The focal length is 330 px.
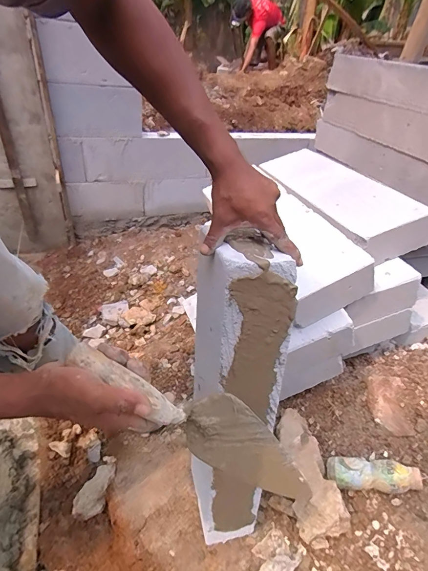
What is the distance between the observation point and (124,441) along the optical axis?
0.946 metres

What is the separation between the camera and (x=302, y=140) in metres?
2.012

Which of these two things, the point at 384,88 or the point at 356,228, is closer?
the point at 356,228

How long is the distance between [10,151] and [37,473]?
121.3cm

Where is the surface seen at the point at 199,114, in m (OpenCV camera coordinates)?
(-0.018, -0.204, 0.397)

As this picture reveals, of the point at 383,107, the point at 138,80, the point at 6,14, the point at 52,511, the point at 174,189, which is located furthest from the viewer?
the point at 174,189

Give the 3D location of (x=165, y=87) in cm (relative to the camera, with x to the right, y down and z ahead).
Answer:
(-5.6, -23.0, 38.8)

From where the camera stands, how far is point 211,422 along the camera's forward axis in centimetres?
39.3

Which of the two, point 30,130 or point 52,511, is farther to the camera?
point 30,130

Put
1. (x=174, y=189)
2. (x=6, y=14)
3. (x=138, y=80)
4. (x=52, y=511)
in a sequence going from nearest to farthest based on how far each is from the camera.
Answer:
(x=138, y=80), (x=52, y=511), (x=6, y=14), (x=174, y=189)

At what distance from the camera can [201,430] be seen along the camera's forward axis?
0.396 meters

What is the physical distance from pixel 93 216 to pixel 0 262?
4.491 feet

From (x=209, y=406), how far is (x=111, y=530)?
0.674 m

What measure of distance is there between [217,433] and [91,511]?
653mm

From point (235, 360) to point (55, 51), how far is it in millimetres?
1510

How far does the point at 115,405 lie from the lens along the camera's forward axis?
0.326 meters

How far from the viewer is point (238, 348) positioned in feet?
1.508

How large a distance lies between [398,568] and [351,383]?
389 mm

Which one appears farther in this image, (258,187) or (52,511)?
(52,511)

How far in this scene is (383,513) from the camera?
27.15 inches

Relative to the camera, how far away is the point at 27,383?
1.075 feet

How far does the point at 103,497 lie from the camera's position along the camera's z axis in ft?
2.736

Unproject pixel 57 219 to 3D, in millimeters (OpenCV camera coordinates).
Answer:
(-777, -327, 1661)
